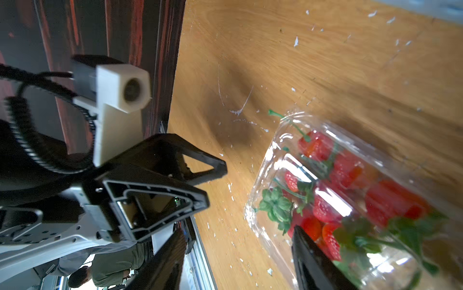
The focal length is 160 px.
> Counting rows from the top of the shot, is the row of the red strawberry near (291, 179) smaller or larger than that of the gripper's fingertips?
The row number is smaller for the red strawberry near (291, 179).
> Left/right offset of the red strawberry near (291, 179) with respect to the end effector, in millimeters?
About 49 millimeters right.
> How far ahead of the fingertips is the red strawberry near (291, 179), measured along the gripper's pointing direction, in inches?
1.9 inches forward.
